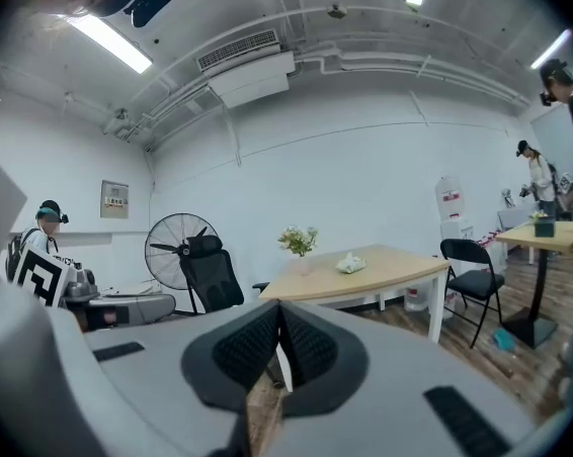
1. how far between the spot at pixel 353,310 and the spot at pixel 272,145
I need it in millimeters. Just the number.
2161
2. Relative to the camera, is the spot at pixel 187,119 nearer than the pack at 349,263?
Nope.
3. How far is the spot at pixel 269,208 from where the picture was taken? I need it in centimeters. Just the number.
170.5
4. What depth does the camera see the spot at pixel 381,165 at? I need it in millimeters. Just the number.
1471
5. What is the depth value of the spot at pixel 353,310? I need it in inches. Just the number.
60.1
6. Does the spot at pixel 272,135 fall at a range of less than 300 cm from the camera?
Yep.
